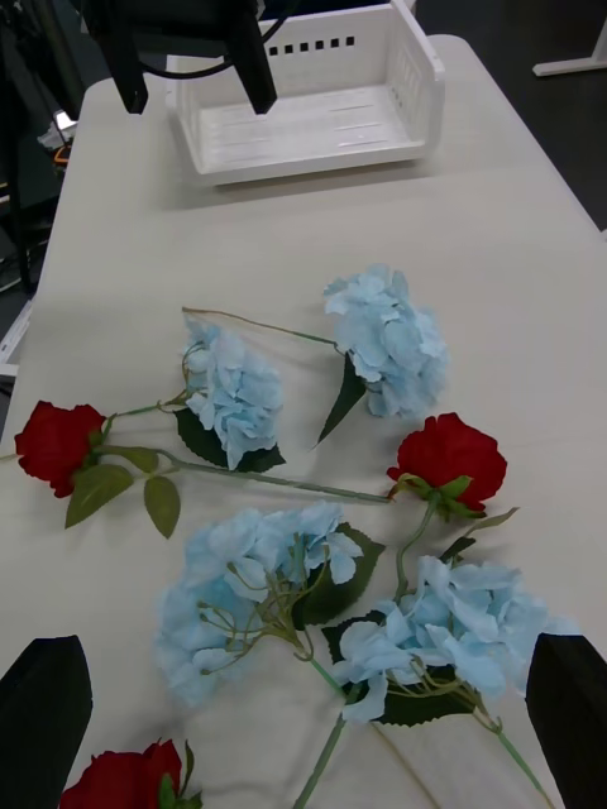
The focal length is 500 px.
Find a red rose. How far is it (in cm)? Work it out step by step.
Pixel: (53, 445)
Edges: (24, 429), (85, 456)
Apparent size = sqrt((85 - 24)^2 + (456 - 429)^2) = 67 px
Real size ≈ 5.6 cm
Distance from the camera = focal length * real size / apparent size = 500 * 5.6 / 67 = 41.8 cm
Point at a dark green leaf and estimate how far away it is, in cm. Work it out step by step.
Pixel: (91, 489)
Edges: (78, 473), (101, 505)
Apparent size = sqrt((101 - 78)^2 + (505 - 473)^2) = 39 px
Real size ≈ 3.7 cm
Distance from the camera = focal length * real size / apparent size = 500 * 3.7 / 39 = 47.4 cm
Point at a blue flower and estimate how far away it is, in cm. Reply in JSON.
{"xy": [401, 358], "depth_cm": 42.5}
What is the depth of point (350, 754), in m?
0.352
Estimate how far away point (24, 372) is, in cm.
56.8
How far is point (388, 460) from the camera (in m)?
0.475
